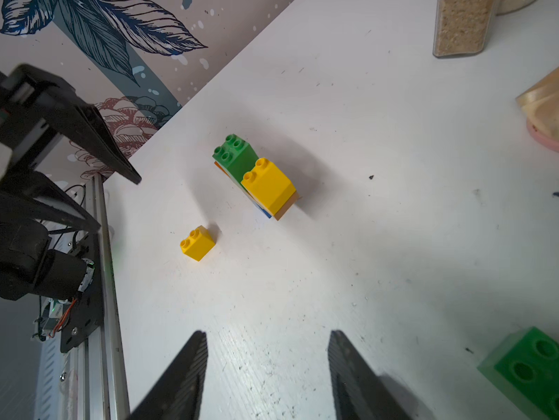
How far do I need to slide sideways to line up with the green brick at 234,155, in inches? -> Left by 1.2 in.
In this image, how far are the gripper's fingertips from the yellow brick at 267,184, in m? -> Roughly 0.133 m.
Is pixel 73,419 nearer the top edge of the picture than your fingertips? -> No.
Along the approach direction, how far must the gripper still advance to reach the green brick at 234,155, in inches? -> Roughly 6.4 in.
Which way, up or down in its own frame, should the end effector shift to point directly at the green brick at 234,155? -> Up.
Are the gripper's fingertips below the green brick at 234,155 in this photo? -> Yes.
